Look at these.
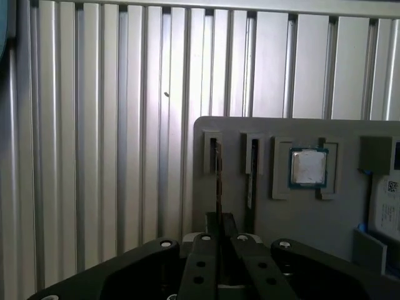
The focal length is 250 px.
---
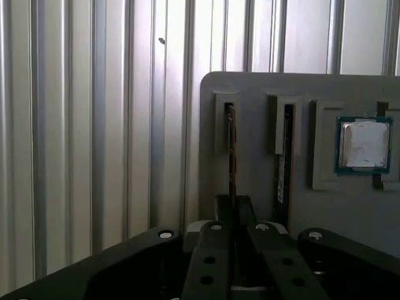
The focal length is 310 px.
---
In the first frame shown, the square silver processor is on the right.
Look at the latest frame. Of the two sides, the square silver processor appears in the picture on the right.
